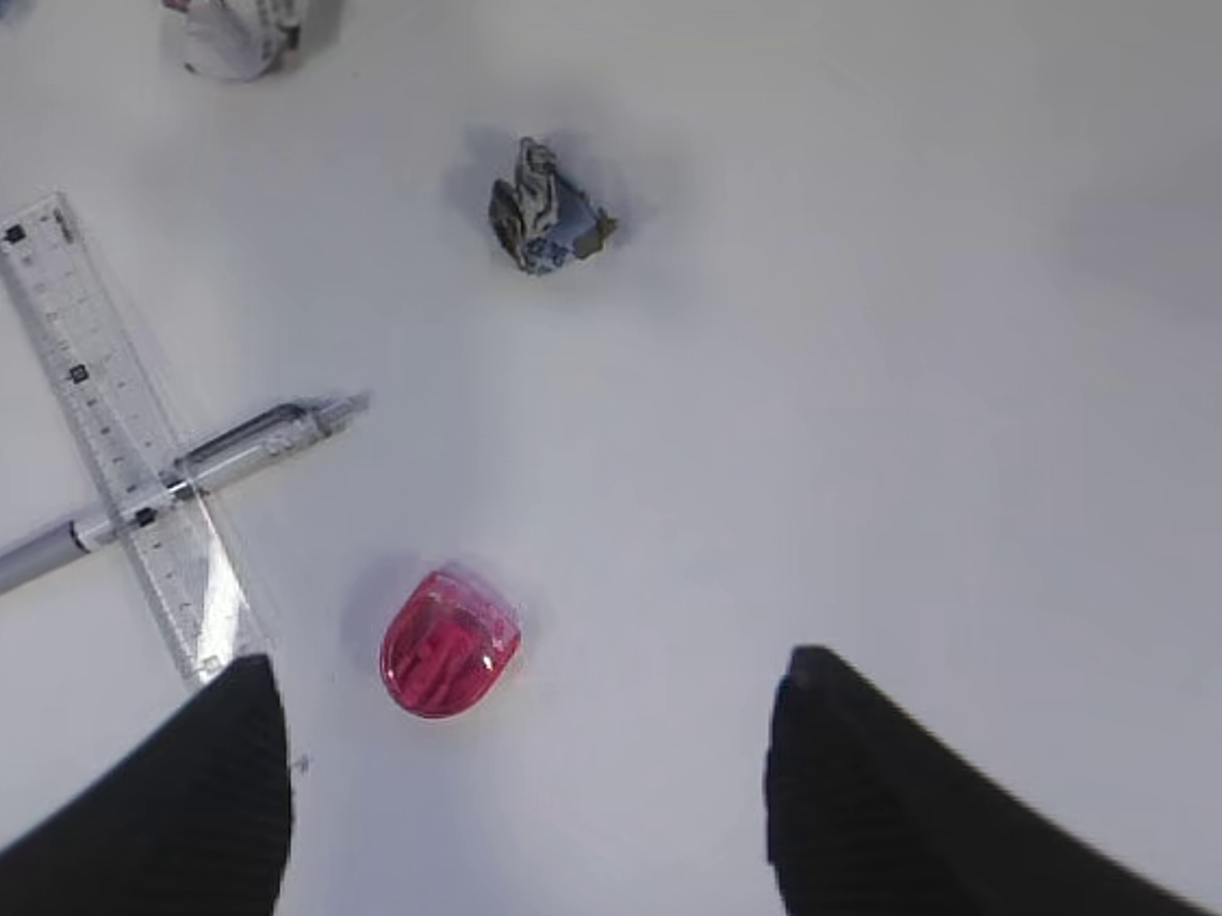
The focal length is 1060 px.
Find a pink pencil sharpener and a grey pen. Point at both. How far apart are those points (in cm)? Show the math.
Pink pencil sharpener: pixel (452, 639), depth ~ 32.7 cm
Grey pen: pixel (283, 433), depth ~ 33.1 cm
Difference in the image plane ~ 8.3 cm
Depth difference = 33.1 - 32.7 = 0.4 cm
Straight-line distance = sqrt(difference in the image plane**2 + depth difference**2) = sqrt(8.3**2 + 0.4**2) = 8.3 cm
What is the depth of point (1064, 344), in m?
0.331
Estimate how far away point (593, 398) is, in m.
0.336
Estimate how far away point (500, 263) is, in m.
0.336
